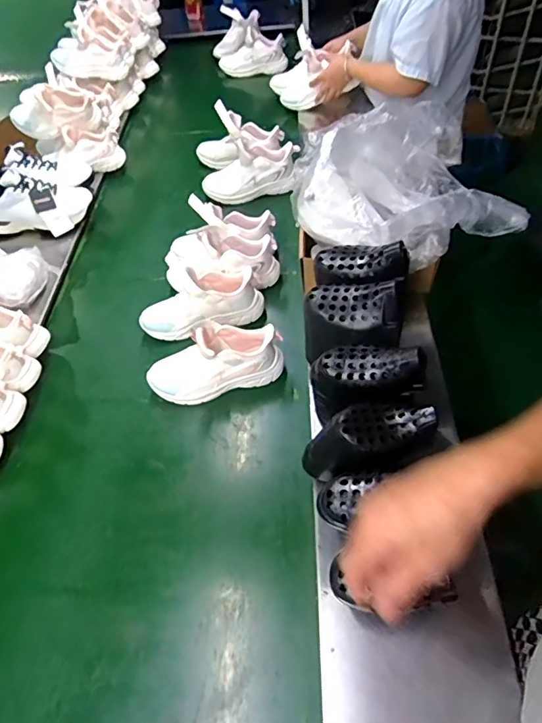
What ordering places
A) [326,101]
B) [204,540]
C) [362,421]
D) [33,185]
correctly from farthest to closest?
1. [326,101]
2. [33,185]
3. [204,540]
4. [362,421]

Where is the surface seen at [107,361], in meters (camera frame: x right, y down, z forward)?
(-0.337, 0.001, 0.996)

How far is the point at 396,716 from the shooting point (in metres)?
0.58

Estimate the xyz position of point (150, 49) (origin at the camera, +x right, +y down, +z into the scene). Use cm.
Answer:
(-46.4, -119.9, 185.3)

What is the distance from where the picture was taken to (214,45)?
203.3cm

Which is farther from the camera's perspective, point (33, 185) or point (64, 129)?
point (64, 129)

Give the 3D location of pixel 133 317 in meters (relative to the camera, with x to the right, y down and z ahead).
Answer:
(-0.302, -0.098, 1.064)

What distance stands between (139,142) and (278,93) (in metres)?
0.55

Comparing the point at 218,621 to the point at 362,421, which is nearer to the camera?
the point at 362,421

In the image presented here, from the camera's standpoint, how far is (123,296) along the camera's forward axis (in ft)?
3.69

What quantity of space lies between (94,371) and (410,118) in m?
0.88

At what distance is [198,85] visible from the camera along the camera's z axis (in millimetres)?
2030

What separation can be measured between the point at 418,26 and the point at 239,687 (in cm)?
149.9

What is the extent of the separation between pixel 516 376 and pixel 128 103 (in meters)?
1.82

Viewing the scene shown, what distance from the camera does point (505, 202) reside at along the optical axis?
0.87m

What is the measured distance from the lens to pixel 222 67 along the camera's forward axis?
1911mm

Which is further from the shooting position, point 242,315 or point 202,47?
point 202,47

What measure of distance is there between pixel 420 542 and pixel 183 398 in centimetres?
61.1

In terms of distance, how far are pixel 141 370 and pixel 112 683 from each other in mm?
526

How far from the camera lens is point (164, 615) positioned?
700 mm

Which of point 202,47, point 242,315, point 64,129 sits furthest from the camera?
point 202,47

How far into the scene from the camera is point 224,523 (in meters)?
0.77

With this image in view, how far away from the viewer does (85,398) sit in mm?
947
